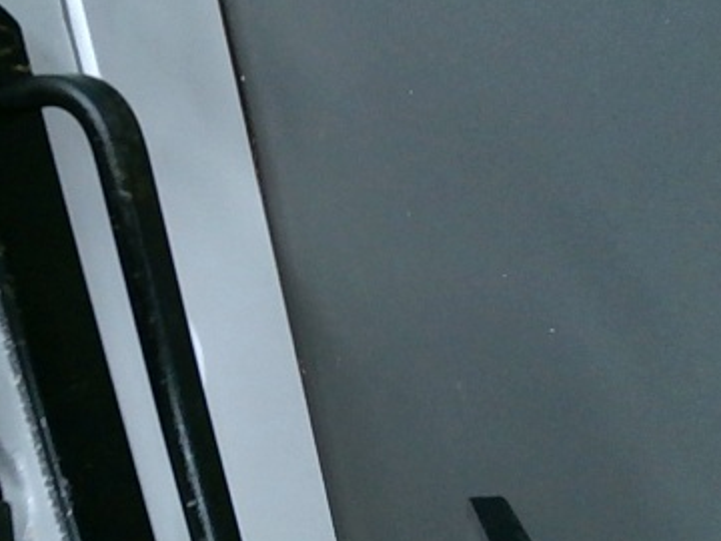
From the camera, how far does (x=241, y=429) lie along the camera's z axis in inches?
10.35

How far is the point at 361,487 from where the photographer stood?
0.354 m

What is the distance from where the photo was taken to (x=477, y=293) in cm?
32.0

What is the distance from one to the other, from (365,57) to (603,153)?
9.8cm

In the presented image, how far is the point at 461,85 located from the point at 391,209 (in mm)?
56

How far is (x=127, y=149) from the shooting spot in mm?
162

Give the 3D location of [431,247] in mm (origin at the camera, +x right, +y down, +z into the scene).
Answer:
(28, -9, 319)

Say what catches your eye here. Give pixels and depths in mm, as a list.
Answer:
- black bar handle (137, 289): 164 mm

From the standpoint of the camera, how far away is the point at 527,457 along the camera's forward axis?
0.332m

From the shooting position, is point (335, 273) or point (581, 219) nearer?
point (581, 219)

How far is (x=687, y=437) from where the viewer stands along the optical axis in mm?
316

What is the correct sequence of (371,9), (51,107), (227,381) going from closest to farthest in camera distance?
1. (51,107)
2. (227,381)
3. (371,9)

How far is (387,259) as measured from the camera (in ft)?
1.064

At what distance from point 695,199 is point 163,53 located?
19.7 cm

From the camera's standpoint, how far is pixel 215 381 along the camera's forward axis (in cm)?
24.8

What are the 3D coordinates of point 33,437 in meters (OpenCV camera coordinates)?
(-0.074, 0.038, 0.169)

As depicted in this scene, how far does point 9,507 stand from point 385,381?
0.684 ft

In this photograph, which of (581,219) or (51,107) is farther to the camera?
(581,219)
